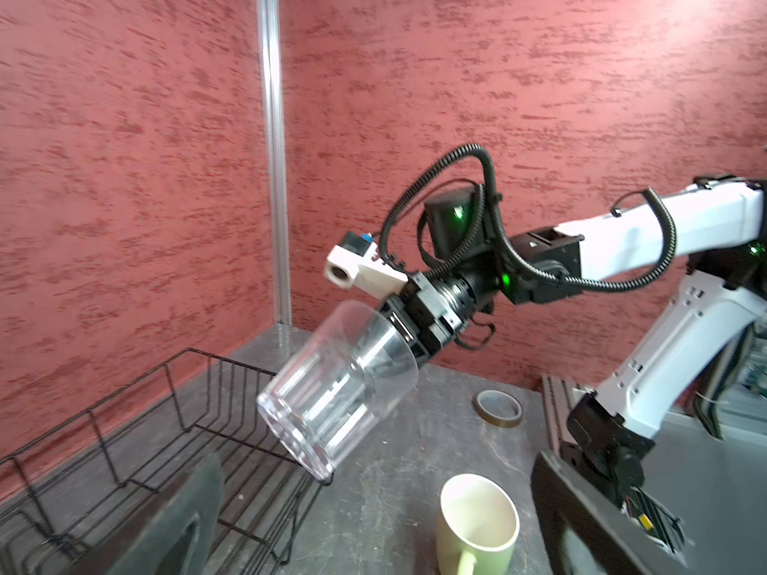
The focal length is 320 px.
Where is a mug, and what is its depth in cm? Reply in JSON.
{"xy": [480, 520], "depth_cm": 38.0}
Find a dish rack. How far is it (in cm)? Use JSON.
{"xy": [41, 528], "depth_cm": 39.8}
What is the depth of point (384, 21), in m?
0.691
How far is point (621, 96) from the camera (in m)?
0.585
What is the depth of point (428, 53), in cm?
67.8
